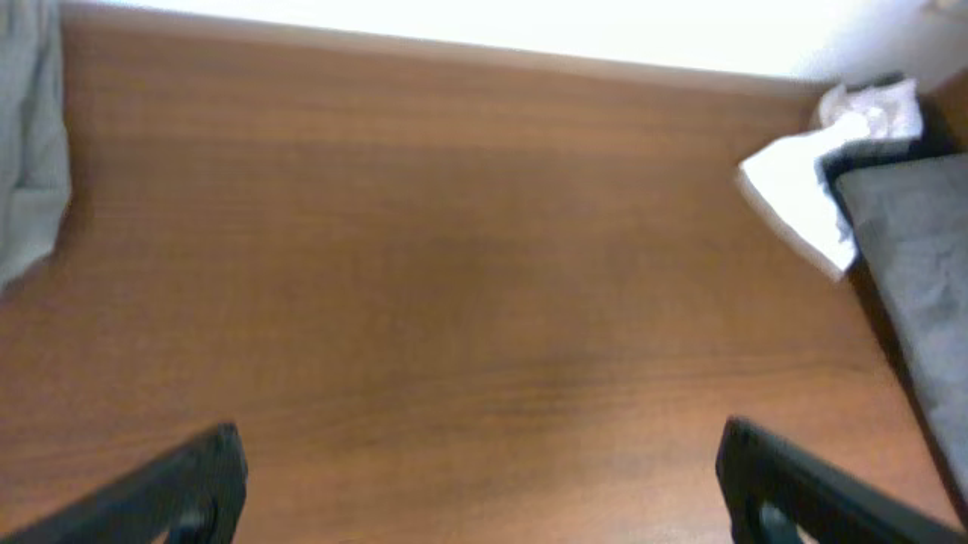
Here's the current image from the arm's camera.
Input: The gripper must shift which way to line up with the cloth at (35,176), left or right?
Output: left
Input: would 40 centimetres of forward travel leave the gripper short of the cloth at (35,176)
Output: no
